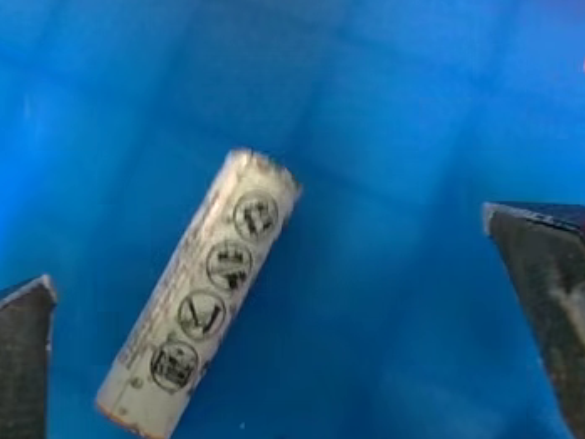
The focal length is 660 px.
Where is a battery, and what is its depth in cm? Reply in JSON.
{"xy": [210, 273], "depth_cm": 11.5}
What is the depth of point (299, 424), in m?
0.12
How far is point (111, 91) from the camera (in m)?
0.14
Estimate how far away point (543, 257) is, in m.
0.09
